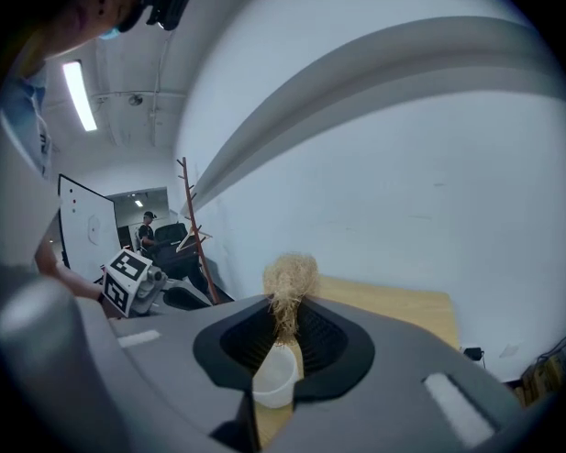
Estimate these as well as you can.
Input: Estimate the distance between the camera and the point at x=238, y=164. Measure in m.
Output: About 0.872 m from the camera.
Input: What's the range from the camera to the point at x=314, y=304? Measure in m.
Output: I'd say 0.086 m.
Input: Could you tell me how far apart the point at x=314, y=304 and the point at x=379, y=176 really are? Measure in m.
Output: About 0.445 m apart.
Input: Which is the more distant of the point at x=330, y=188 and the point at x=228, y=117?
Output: The farther one is the point at x=228, y=117.
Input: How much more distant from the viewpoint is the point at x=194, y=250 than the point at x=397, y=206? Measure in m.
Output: Roughly 0.807 m farther from the camera.
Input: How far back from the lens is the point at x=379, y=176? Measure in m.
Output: It's about 0.362 m away.
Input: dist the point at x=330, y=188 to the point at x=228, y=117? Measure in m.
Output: 0.629 m
